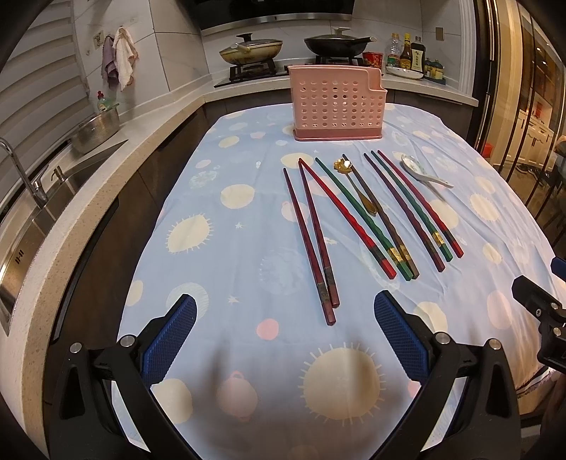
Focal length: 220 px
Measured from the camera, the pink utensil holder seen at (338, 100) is 330 mm away.
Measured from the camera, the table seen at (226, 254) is 229 mm away.
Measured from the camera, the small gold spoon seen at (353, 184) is 289 mm away.
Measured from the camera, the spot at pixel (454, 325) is 142 mm away.
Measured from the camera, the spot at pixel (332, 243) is 225 mm away.
